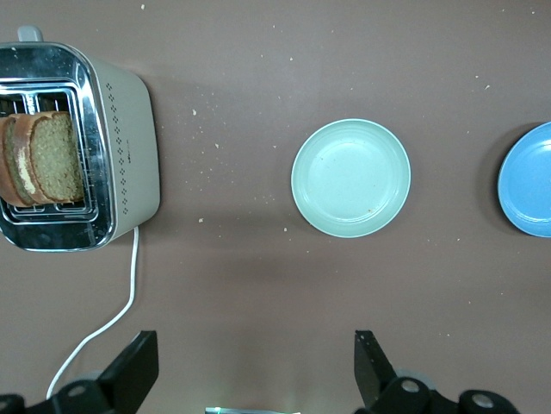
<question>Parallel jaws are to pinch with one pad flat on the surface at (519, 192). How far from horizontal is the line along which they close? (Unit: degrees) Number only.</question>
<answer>87</answer>
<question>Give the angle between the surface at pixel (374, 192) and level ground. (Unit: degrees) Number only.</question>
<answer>2</answer>
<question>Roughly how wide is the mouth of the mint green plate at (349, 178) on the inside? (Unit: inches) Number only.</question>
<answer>7</answer>
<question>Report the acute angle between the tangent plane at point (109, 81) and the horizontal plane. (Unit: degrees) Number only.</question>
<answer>89</answer>
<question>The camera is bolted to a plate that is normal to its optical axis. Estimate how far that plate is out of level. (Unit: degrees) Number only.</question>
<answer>12</answer>
